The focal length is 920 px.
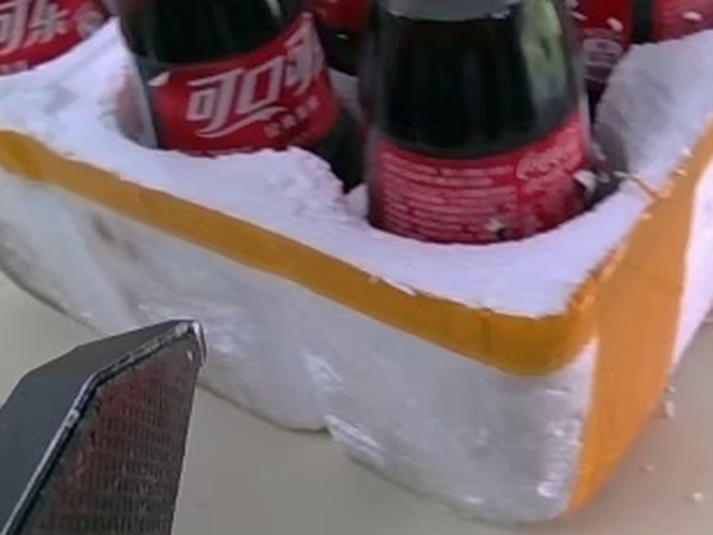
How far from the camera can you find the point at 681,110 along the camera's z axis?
203 millimetres

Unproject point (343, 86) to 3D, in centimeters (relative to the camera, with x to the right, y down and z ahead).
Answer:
(-0.4, -5.3, 27.5)

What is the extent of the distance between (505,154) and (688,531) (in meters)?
0.12

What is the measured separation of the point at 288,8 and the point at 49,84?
0.227 ft

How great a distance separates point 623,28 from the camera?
0.751 feet

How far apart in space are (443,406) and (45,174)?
0.12 meters

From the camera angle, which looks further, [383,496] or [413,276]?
[383,496]

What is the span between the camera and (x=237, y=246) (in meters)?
0.21

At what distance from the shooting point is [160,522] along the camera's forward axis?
87 mm

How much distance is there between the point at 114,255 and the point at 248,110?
0.06 metres

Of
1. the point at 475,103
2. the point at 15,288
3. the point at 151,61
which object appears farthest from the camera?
the point at 15,288

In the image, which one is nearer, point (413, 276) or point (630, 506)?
point (413, 276)

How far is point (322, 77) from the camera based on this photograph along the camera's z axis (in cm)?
24.2

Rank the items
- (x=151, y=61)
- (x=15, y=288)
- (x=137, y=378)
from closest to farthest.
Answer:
(x=137, y=378), (x=151, y=61), (x=15, y=288)

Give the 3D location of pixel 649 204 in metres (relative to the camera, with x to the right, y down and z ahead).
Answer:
(0.059, -0.012, 0.183)

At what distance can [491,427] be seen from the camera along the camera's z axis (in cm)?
19.7

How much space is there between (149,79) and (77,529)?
0.557 ft

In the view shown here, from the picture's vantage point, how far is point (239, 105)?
224mm

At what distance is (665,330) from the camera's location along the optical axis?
23.2 centimetres

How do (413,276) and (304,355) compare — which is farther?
(304,355)

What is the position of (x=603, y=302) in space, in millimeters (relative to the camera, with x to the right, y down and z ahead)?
(48, 7, 176)

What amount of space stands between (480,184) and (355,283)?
0.105 feet

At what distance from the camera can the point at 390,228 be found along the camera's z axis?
0.20 metres
